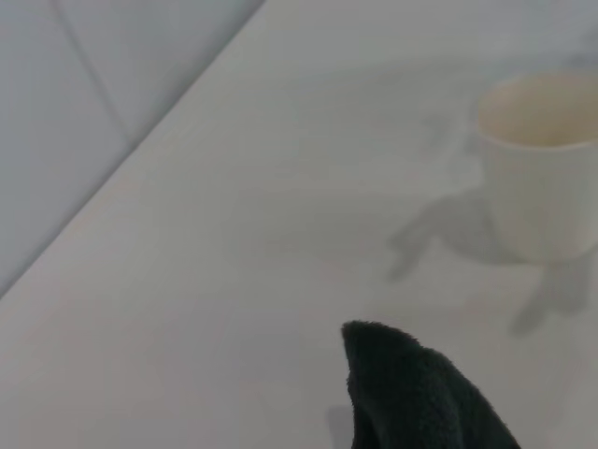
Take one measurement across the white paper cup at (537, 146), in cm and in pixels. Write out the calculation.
Actual span ≈ 9.9 cm
Endpoints: (537, 75), (537, 262)
Span in the image = 262 − 75 = 187 px
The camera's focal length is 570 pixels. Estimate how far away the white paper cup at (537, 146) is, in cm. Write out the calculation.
Depth = focal length × actual span / span in the image = 570 × 9.9 / 187 = 30.2 cm
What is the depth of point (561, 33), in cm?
49.4
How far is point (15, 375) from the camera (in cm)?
33.3
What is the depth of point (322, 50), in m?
0.584
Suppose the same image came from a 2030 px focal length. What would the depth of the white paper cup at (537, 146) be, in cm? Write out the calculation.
Depth = focal length × actual span / span in the image = 2030 × 9.9 / 187 = 107.5 cm
